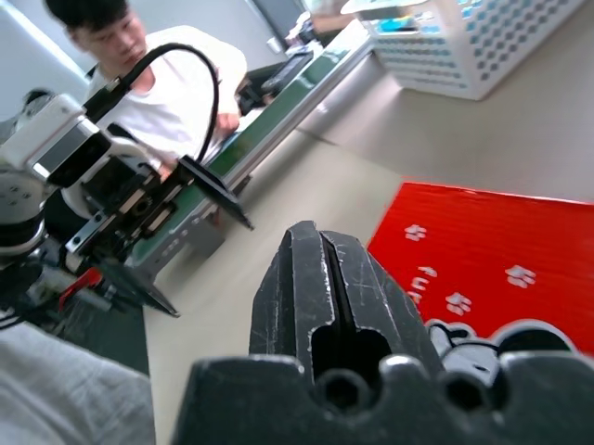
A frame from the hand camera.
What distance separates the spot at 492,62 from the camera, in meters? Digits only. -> 0.358
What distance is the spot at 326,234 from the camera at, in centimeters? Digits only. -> 8.8
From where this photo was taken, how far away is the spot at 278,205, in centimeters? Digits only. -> 49.0
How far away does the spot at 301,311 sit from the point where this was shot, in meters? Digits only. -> 0.064
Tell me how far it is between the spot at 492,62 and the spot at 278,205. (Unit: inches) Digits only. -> 11.2
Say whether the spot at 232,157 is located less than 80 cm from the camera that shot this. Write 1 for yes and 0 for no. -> 1
